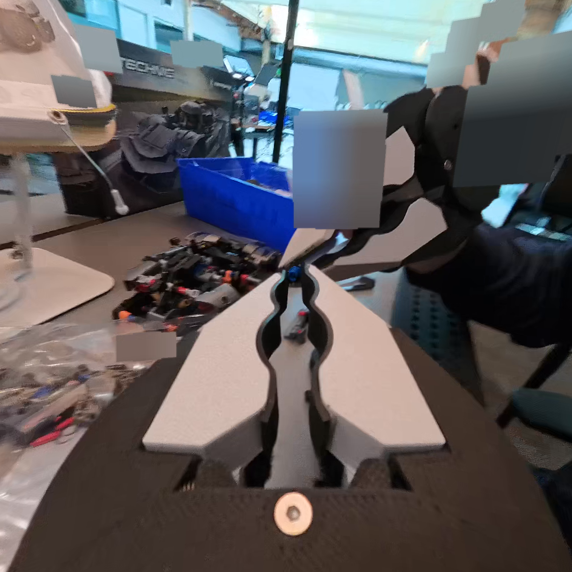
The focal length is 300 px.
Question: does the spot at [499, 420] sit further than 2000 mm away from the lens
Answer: No

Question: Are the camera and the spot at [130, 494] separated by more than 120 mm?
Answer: No

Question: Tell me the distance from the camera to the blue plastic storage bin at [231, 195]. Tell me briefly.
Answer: The depth is 539 mm.

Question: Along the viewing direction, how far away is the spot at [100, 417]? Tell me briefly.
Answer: Estimated at 69 mm.

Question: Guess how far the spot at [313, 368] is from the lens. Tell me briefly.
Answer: I'd estimate 299 mm.

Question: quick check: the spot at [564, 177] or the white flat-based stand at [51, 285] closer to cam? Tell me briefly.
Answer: Pretty sure it's the white flat-based stand at [51, 285].

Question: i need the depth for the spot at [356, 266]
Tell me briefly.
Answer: Around 157 mm.

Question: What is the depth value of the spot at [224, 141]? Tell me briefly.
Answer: It's roughly 791 mm from the lens.

